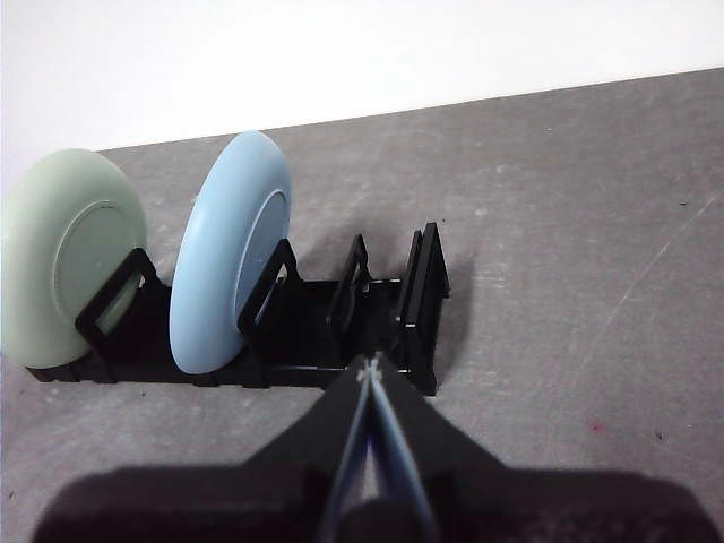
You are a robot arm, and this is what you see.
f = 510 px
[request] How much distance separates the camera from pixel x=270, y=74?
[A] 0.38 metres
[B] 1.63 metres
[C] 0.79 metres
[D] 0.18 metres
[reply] C
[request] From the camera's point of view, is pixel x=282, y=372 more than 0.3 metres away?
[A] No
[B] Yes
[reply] B
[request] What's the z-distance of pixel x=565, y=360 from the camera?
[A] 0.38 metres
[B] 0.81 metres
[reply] A
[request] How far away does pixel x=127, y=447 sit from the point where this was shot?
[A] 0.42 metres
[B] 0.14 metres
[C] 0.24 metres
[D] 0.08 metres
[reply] A
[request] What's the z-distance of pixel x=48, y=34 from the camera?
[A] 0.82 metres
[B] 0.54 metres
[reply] A
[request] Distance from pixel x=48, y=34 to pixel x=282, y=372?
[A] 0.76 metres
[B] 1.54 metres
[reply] A
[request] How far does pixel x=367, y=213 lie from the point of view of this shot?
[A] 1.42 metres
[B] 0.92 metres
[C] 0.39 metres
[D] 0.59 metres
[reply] D
